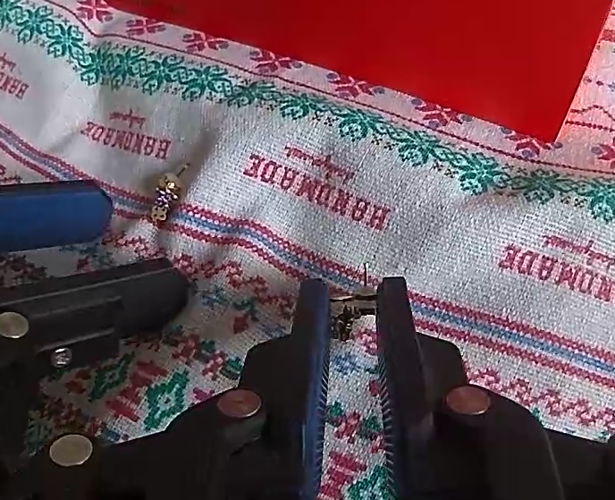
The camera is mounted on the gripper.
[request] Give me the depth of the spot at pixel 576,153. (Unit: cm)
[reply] 14.7
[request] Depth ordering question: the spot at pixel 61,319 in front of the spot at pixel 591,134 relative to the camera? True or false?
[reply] true
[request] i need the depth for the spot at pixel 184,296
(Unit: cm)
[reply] 13.4
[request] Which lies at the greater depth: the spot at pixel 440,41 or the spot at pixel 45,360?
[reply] spot at pixel 440,41
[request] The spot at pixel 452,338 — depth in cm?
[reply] 13.1
